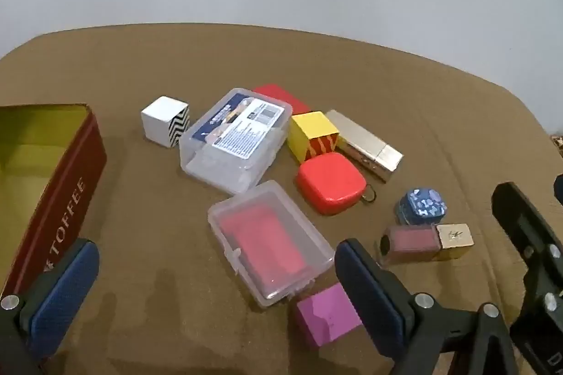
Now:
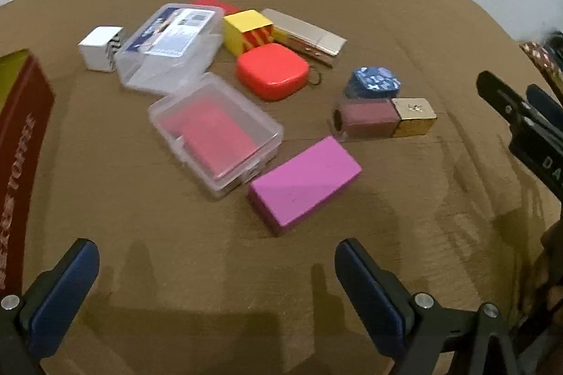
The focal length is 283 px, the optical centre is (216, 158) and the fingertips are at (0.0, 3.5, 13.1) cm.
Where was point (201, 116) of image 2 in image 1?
[259, 226]
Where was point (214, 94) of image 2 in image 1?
[274, 203]
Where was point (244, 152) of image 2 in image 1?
[297, 272]
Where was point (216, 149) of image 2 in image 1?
[270, 264]
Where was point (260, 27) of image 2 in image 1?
[326, 134]
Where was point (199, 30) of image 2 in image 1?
[268, 130]
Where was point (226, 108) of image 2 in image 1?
[284, 221]
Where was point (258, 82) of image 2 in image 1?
[317, 195]
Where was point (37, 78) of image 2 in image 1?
[93, 137]
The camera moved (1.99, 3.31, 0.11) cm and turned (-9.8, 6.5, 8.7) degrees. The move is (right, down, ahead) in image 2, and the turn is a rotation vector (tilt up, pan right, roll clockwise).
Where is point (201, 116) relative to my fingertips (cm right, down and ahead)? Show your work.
Same point in image 1: (259, 226)
Lens distortion: small
With the camera's turn undone = (259, 226) rotated by (9.8, -6.5, -8.7) degrees = (232, 171)
Shift in y = 171 - 116 = 55 px
Pixels from centre = 171 - 158 = 13 px
Depth = (focal length * move down - pixels from centre * move ahead) / shift = (283 * 3.31 - 13 * 0.11) / 55 = (936.73 - 1.43) / 55 = 935.3 / 55 = 17.0 cm
Right of the camera = (x - centre x) * depth / focal length = (201 - 216) * 17.0 / 283 = -0.9 cm
Down from the camera = (y - centre y) * depth / focal length = (116 - 158) * 17.0 / 283 = -2.5 cm
From the fingertips = (right, down, depth) - fingertips = (-0.9, -2.5, 17.0) - (0.0, 3.5, 13.1) = (-0.9, -6.0, 3.9) cm
If I closed now, would that point be between the fingertips? no
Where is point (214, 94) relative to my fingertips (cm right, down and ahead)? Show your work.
Same point in image 1: (274, 203)
Lens distortion: small
With the camera's turn undone = (274, 203) rotated by (9.8, -6.5, -8.7) degrees = (243, 147)
Shift in y = 147 - 94 = 53 px
Pixels from centre = 147 - 158 = -11 px
Depth = (focal length * move down - pixels from centre * move ahead) / shift = (283 * 3.31 - (-11) * 0.11) / 53 = (936.73 - (-1.21)) / 53 = 937.94 / 53 = 17.7 cm
Right of the camera = (x - centre x) * depth / focal length = (214 - 216) * 17.7 / 283 = -0.1 cm
Down from the camera = (y - centre y) * depth / focal length = (94 - 158) * 17.7 / 283 = -4.0 cm
From the fingertips = (right, down, depth) - fingertips = (-0.1, -4.0, 17.7) - (0.0, 3.5, 13.1) = (-0.1, -7.5, 4.6) cm
If I closed now, would that point be between the fingertips? no
